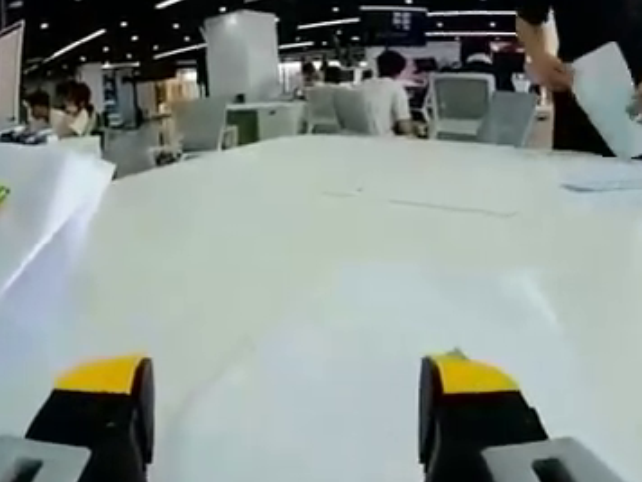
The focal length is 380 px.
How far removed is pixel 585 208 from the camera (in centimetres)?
43.8

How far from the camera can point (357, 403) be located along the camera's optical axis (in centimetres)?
18.8

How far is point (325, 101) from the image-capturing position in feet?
10.652

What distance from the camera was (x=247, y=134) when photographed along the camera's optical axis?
3746mm

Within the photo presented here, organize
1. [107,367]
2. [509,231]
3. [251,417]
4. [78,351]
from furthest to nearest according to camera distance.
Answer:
1. [509,231]
2. [78,351]
3. [251,417]
4. [107,367]

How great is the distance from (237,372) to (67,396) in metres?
0.142

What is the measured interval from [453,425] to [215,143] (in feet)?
8.056

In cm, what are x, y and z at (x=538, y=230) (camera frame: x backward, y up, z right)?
(-38.6, 0.5, 24.9)

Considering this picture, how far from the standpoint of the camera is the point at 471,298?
275 mm

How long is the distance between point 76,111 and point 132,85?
2.872 meters

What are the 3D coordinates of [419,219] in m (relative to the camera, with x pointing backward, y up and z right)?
(-0.446, 0.024, 0.118)

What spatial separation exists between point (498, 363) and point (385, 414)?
79 millimetres

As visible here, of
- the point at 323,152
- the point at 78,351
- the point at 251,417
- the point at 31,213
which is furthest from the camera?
the point at 323,152

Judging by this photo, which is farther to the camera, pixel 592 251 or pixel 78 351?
pixel 592 251

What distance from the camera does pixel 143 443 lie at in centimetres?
8.0

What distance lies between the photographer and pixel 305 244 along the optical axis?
0.391 metres

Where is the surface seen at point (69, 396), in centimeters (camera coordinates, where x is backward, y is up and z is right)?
(-7.5, -4.2, -6.2)

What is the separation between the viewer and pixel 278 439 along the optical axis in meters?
0.165

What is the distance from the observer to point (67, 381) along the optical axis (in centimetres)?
8.1

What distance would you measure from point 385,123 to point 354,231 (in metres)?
2.129

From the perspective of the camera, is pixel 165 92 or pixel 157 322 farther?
pixel 165 92

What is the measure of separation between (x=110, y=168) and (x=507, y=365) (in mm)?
358

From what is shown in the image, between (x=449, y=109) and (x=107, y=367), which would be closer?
(x=107, y=367)
